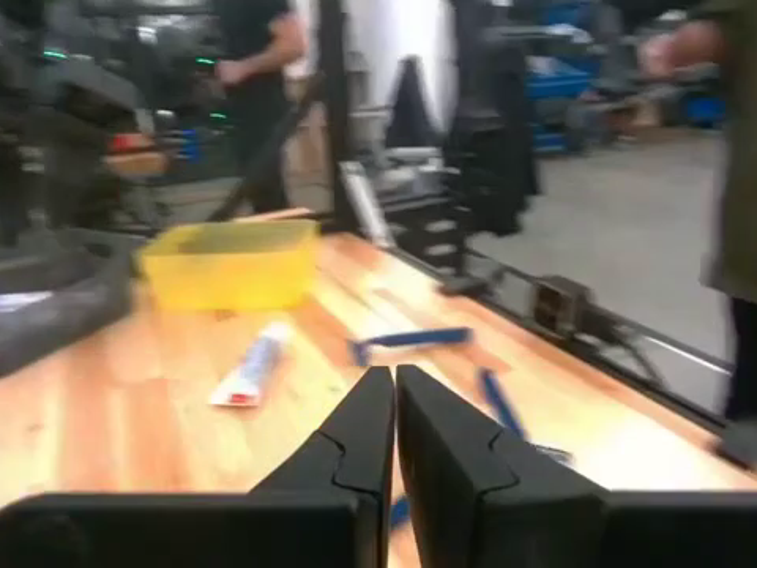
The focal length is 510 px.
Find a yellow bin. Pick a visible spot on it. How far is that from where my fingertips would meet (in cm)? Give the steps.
Where the fingertips would meet: pixel (397, 378), depth ≈ 11.0 cm
Yellow bin: pixel (218, 265), depth ≈ 55.1 cm
Forward = object depth − fingertip depth = 55.1 − 11.0 = 44.1 cm
Right of the fingertips ≈ -15.2 cm
Down from the fingertips ≈ -4.4 cm
Straight-line distance = √(forward² + right² + down²) = √(44.1² + (-15.2)² + (-4.4)²) = 46.9 cm
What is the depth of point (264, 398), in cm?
41.2
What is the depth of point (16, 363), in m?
0.474
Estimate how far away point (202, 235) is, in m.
0.657
